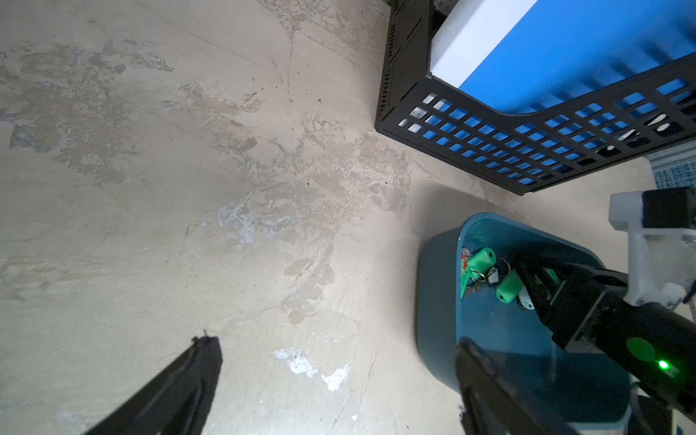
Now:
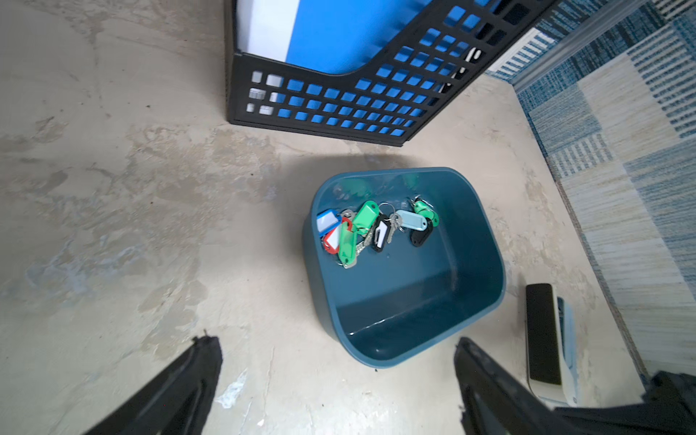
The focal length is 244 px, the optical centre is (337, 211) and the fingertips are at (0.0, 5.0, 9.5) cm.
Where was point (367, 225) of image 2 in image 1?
[479, 271]
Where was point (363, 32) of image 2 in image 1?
[547, 81]
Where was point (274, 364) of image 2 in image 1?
[374, 368]
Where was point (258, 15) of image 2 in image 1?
[456, 45]
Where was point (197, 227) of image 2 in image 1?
[336, 216]
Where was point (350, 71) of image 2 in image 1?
[517, 113]
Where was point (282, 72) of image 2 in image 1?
[455, 100]
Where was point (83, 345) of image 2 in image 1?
[242, 287]
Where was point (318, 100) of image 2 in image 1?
[468, 132]
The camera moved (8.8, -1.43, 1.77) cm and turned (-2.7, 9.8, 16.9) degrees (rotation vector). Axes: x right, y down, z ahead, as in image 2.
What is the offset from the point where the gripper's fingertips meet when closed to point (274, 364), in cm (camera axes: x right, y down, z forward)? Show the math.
Match in image 1: (374, 368)
Lens distortion: small
Without the rotation = (374, 368) rotated by (2.7, -9.8, -16.9) degrees = (372, 338)
Shift in x = 372 - 274 = 98 px
Pixels from centre = 372 - 337 = 35 px
Depth = (focal length * move right - pixels from centre * move ahead) / shift = (244 * 8.8 - 35 * 1.77) / 98 = (2147.2 - 61.95) / 98 = 2085.25 / 98 = 21.3 cm
Right of the camera: about -5.4 cm
Down from the camera: about 12.6 cm
From the fingertips = (right, down, depth) - fingertips = (-5.4, 12.6, 21.3) - (0.0, 5.0, 9.5) = (-5.4, 7.6, 11.8) cm
Would closing now pinch that exact spot? no
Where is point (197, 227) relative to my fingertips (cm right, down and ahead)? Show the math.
Match in image 1: (336, 216)
Lens distortion: small
Without the rotation = (336, 216) rotated by (2.7, -9.8, -16.9) degrees = (294, 211)
Shift in x = 294 - 197 = 97 px
Pixels from centre = 294 - 337 = -43 px
Depth = (focal length * move right - pixels from centre * move ahead) / shift = (244 * 8.8 - (-43) * 1.77) / 97 = (2147.2 - (-76.11)) / 97 = 2223.31 / 97 = 22.9 cm
Right of the camera = (x - centre x) * depth / focal length = (197 - 337) * 22.9 / 244 = -13.1 cm
Down from the camera = (y - centre y) * depth / focal length = (227 - 211) * 22.9 / 244 = 1.5 cm
From the fingertips = (right, down, depth) - fingertips = (-13.1, 1.5, 22.9) - (0.0, 5.0, 9.5) = (-13.1, -3.5, 13.4) cm
Would closing now pinch that exact spot? no
